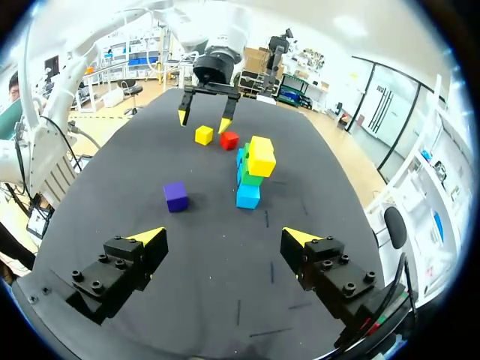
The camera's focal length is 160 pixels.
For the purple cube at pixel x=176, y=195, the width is 3.1 centimetres.
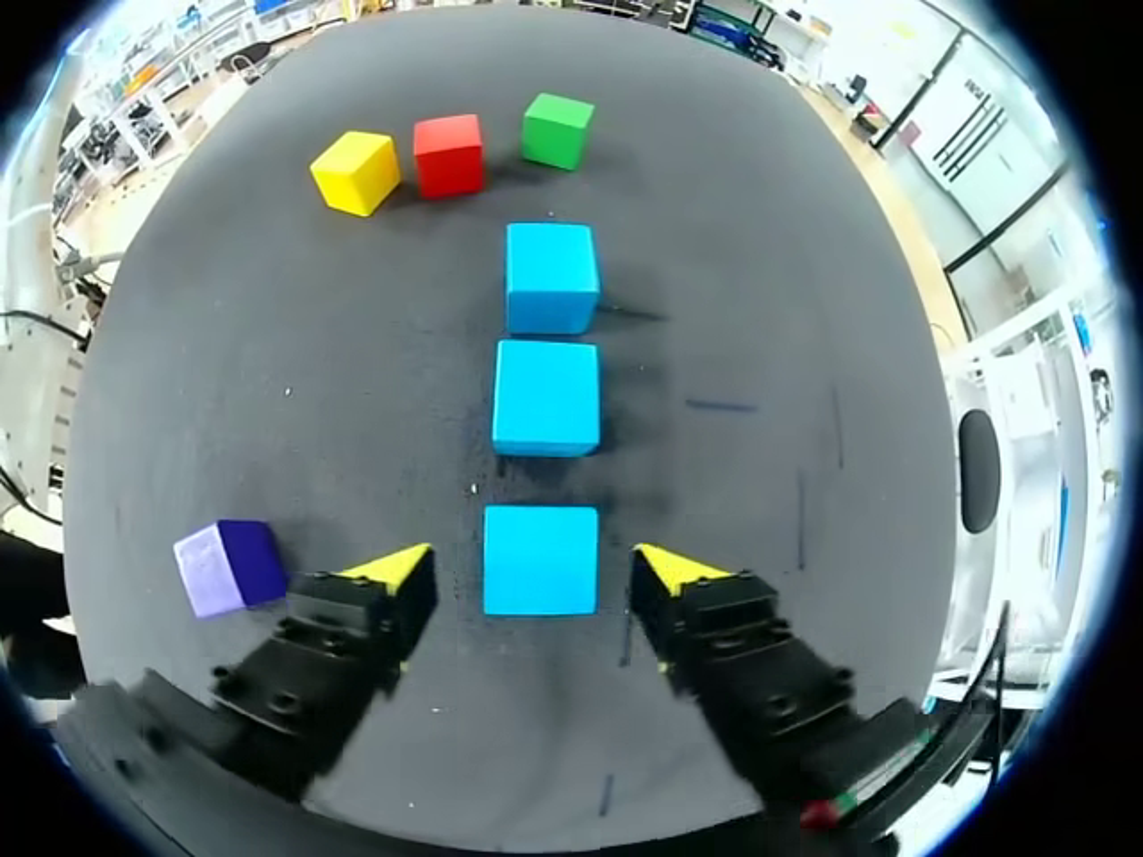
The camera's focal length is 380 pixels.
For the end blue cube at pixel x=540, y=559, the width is 3.0 centimetres.
